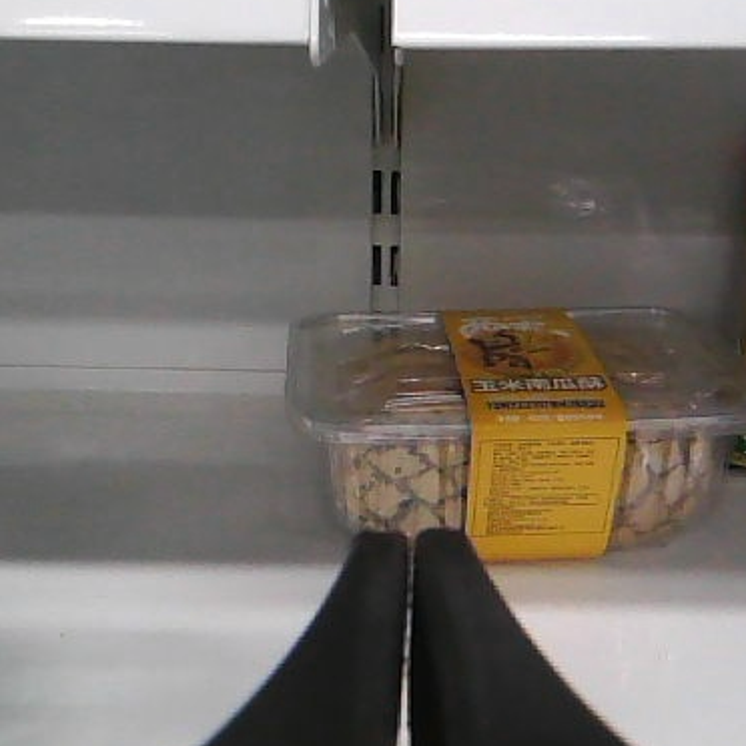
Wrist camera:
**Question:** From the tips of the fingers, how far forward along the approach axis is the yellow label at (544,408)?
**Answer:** 32.1 centimeters

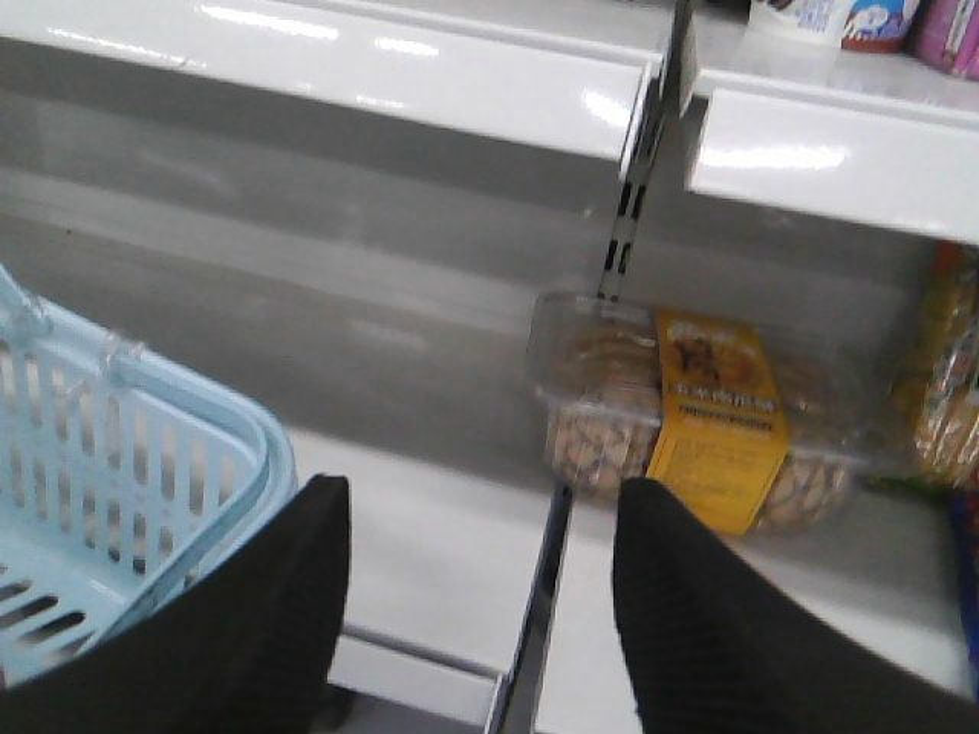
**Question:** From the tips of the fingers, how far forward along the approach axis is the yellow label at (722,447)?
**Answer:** 29.4 centimeters

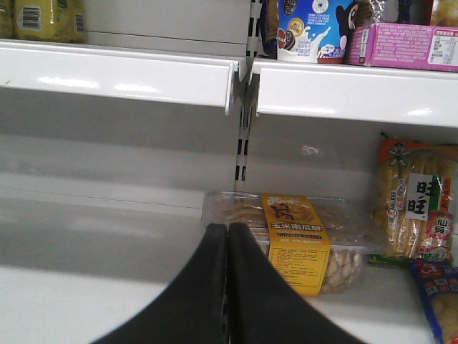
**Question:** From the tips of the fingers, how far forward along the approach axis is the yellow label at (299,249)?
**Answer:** 26.1 centimeters

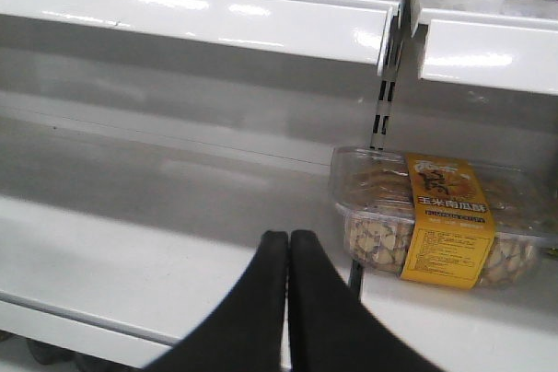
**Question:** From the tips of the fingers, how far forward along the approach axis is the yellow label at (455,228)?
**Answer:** 27.5 centimeters

